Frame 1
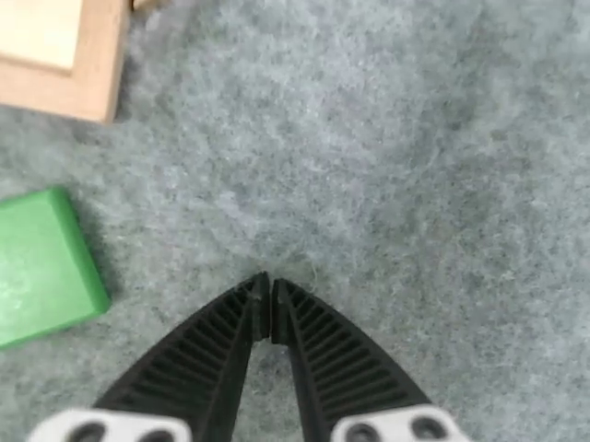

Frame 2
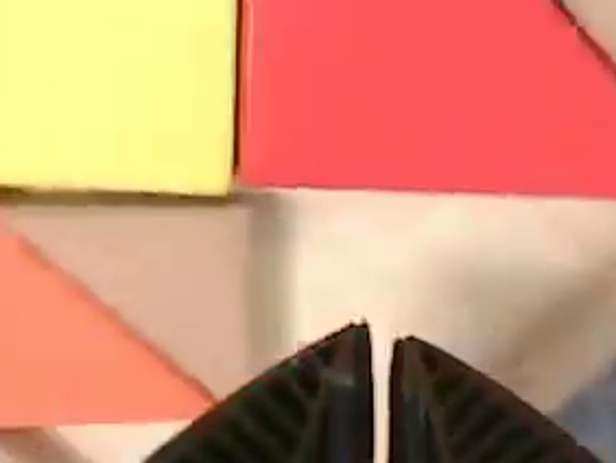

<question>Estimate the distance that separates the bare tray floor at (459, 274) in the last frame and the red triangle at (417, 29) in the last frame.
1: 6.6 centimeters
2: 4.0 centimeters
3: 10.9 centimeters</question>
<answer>2</answer>
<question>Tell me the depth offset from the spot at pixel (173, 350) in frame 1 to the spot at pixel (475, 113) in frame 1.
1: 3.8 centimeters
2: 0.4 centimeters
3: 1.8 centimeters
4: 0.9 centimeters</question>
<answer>1</answer>
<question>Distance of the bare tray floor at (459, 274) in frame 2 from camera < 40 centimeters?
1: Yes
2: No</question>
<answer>1</answer>
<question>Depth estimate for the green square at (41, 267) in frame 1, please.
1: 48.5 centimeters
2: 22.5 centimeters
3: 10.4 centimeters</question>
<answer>3</answer>
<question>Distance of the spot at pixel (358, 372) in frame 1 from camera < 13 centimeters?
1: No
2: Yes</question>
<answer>2</answer>
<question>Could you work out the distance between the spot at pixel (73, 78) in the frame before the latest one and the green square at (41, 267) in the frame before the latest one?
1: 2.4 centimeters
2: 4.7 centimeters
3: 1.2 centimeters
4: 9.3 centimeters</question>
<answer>2</answer>
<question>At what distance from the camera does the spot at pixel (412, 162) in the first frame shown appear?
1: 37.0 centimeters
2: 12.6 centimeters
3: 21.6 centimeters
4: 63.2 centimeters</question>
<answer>2</answer>
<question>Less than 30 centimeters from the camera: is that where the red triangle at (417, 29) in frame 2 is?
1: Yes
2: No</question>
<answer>1</answer>
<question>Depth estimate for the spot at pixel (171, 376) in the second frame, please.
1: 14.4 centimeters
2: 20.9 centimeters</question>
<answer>1</answer>
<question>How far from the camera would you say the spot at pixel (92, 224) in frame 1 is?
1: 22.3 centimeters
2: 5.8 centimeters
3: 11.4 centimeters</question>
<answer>3</answer>
